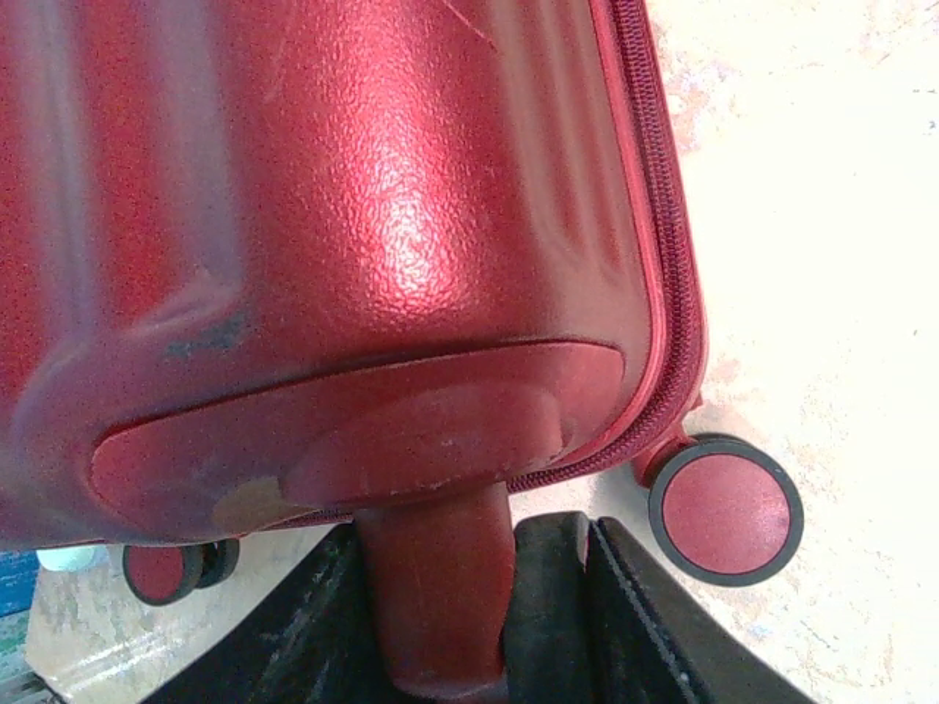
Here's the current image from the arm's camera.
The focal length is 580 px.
> Which direction, left or right as seen in the image, should the luggage at (349, 257) be nudged to get it farther from the wheel at (725, 506)?
A) left
B) right
A) left
> In the image, which direction should the wheel at (725, 506) be nudged to increase its distance from the luggage at (349, 257), left or right?
A) left
B) right
B) right
